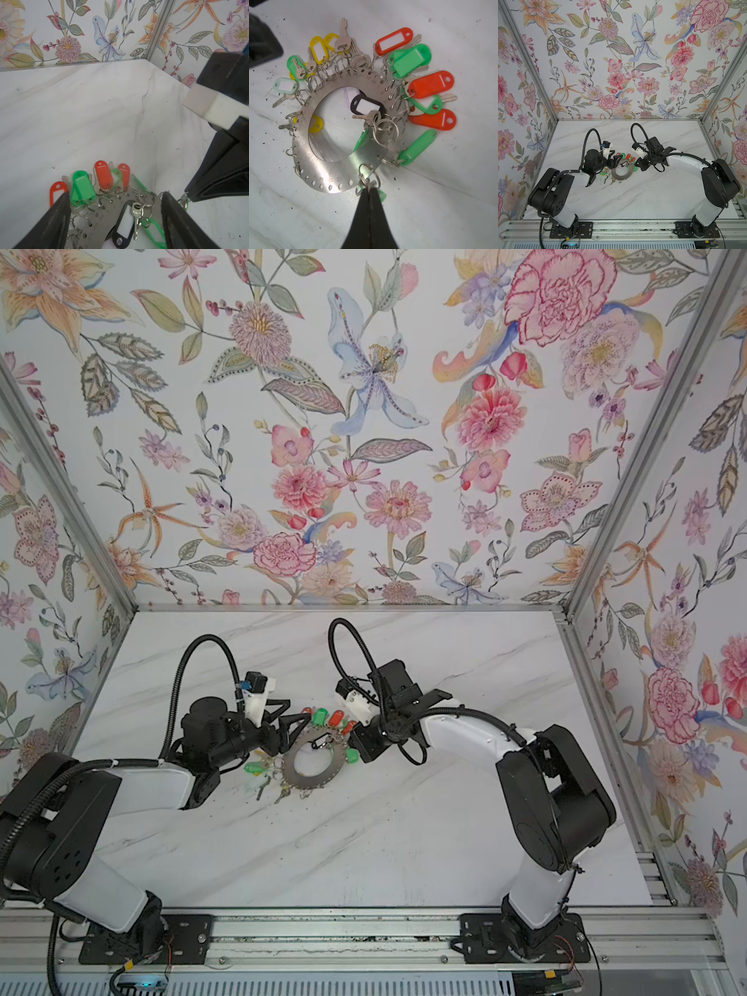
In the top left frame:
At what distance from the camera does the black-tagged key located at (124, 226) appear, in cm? 17.3 cm
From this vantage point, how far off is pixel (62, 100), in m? 0.318 m
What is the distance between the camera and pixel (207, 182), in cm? 15.6 cm
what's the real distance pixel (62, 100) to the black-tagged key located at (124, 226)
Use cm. 26.6 cm
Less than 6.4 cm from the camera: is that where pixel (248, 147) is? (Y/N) N
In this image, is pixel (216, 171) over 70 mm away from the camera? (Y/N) Y
